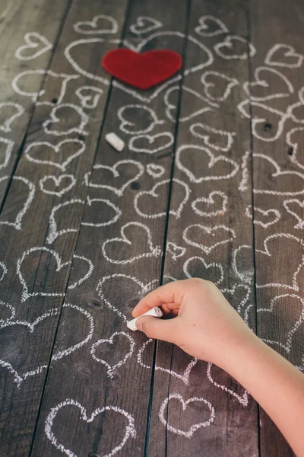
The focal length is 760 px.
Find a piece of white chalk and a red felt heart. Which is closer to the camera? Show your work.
Piece of white chalk: pixel (148, 313), depth: about 91.3 cm
Red felt heart: pixel (141, 66), depth: about 119.3 cm
Compare the depths: 91.3 < 119.3
Answer: piece of white chalk
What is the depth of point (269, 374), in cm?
83.6
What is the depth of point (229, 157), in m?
1.11
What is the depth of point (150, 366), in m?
0.91
